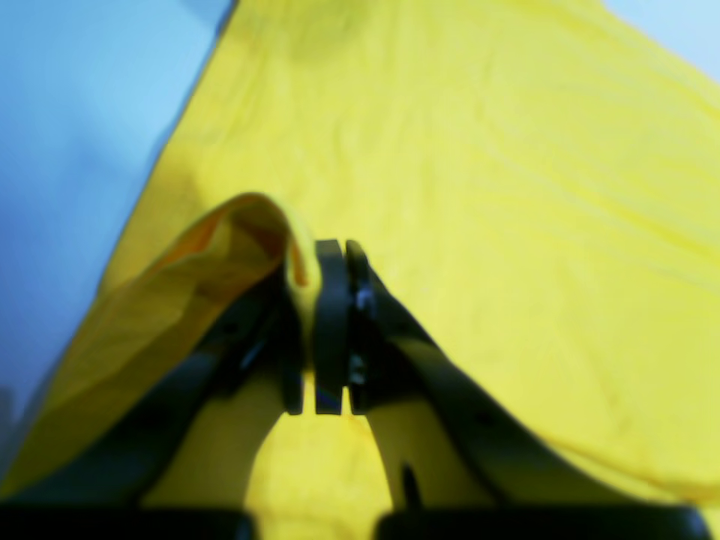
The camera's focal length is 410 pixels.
Pixel (671, 168) sits 11.5 in from the camera.
The 3D distance between pixel (671, 168) and pixel (64, 243) comes to 14.0 in.
The nearer to the camera, of pixel (717, 41) and pixel (232, 397), is pixel (232, 397).
Out of pixel (208, 50) and pixel (689, 69), closest to the camera is pixel (208, 50).
From where the picture was taken, pixel (64, 243) is about 5.7 in away.
The distance between the lens and pixel (311, 264) is 3.9 in.
The estimated distance from pixel (717, 41) to pixel (208, 50) is 16.5 in.
